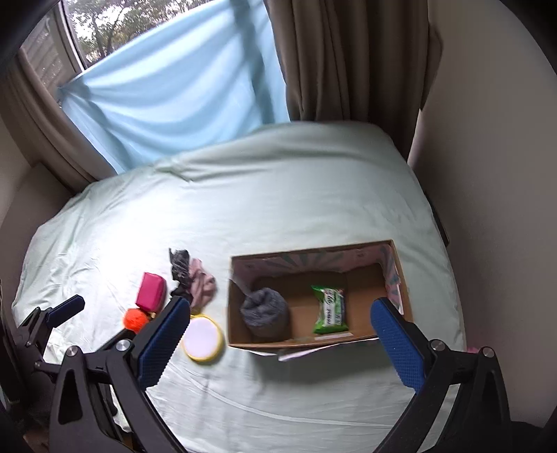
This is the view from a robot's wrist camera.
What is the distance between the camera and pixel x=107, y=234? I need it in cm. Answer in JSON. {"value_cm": 64.9}
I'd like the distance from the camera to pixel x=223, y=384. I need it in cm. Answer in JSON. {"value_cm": 35.6}
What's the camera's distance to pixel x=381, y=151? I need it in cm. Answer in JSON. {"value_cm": 59.0}
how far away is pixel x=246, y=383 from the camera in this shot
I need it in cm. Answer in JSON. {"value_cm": 35.3}
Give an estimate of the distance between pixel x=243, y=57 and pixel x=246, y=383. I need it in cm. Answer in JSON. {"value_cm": 105.2}
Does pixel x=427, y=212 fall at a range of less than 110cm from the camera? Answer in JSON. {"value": true}
